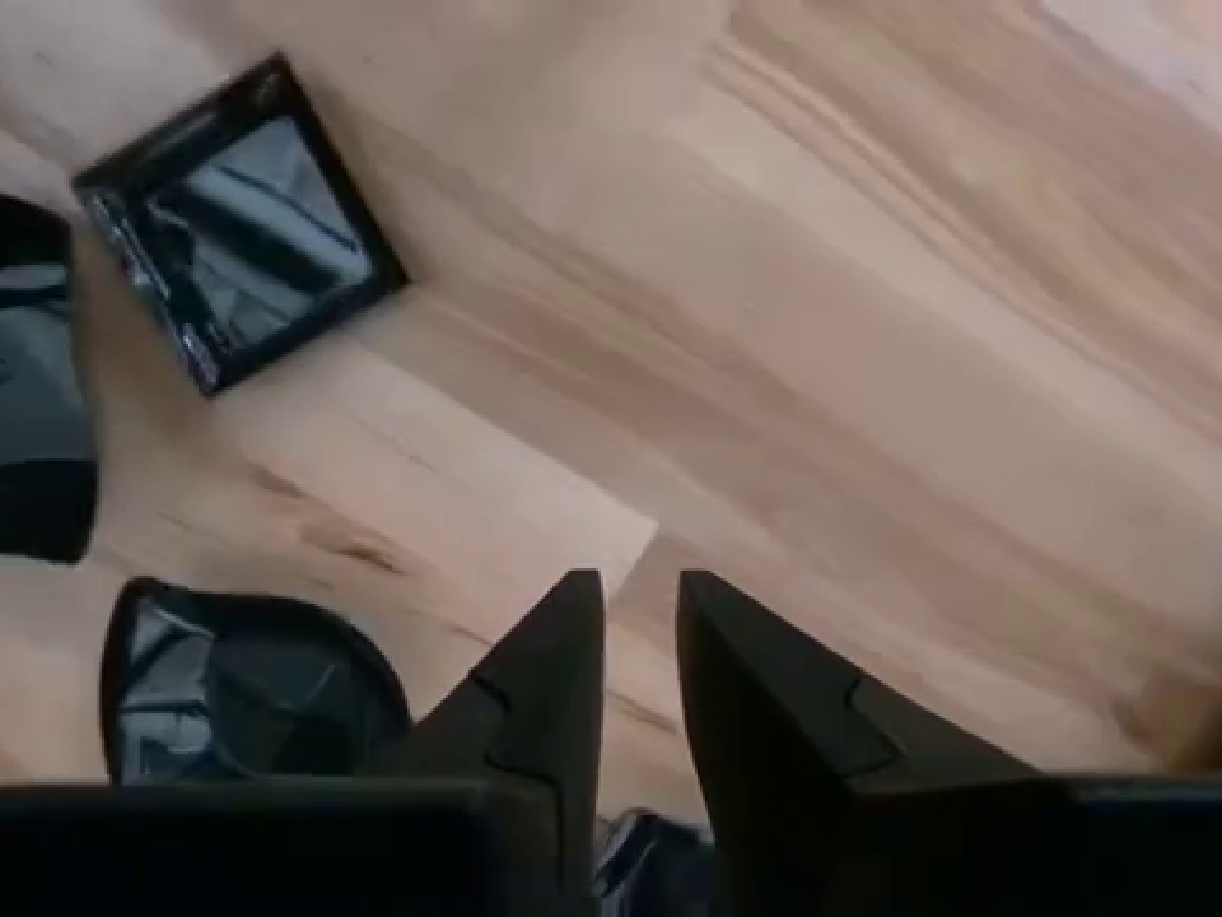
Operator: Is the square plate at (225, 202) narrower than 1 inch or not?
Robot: nope
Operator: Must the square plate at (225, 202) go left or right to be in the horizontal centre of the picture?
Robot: right
